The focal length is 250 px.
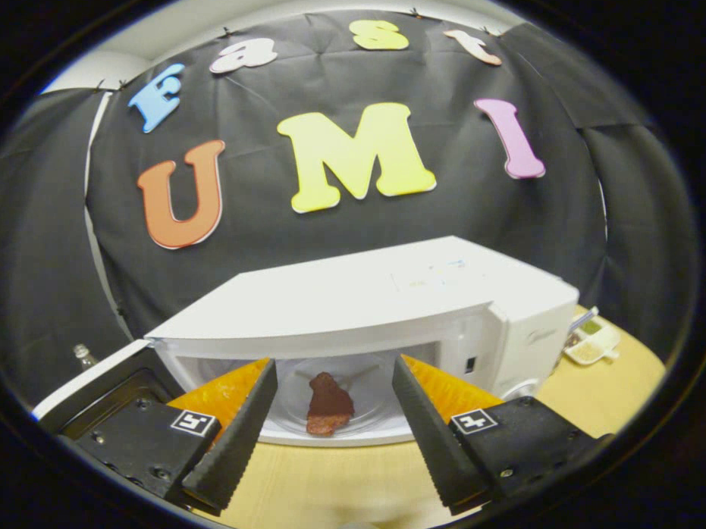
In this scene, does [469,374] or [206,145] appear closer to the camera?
[469,374]

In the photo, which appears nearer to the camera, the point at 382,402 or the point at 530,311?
the point at 530,311

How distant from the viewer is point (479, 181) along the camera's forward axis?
556 mm

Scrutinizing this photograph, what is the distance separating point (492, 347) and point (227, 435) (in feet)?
0.61

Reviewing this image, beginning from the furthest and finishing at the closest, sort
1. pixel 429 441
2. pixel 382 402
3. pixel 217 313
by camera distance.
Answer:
pixel 382 402 → pixel 217 313 → pixel 429 441

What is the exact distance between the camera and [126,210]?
531 mm

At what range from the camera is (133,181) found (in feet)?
1.69

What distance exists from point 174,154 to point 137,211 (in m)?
0.24

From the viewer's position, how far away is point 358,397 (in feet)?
1.03

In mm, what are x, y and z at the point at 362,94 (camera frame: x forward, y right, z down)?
(535, 45, -551)

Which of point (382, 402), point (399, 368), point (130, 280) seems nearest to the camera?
point (399, 368)

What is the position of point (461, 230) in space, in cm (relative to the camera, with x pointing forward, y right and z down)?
(58.3, 28.3, -9.8)

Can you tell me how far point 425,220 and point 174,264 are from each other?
708 mm

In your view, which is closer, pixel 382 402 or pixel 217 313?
pixel 217 313

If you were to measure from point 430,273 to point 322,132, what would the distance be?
0.53m

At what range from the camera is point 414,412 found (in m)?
0.10

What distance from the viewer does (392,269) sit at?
11.68 inches

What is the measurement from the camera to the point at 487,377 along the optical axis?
168 millimetres

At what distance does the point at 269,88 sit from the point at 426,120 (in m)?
0.47

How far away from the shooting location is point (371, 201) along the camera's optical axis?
588 millimetres

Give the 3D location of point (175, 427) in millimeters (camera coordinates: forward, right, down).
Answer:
(48, -59, 64)

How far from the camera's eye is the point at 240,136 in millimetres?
514

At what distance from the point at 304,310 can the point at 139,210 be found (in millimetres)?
753
